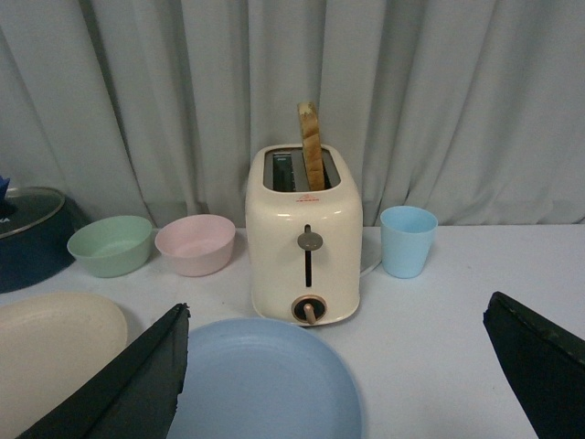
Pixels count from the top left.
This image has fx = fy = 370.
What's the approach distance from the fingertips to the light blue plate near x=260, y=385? 6.2 in along the approach axis.
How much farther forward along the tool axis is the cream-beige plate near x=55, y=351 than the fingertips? 8.0 in or so.
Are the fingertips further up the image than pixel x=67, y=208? No.
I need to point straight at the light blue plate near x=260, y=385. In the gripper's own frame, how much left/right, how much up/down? It's 1.6 in left and 9.9 in down.
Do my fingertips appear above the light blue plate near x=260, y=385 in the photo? Yes.
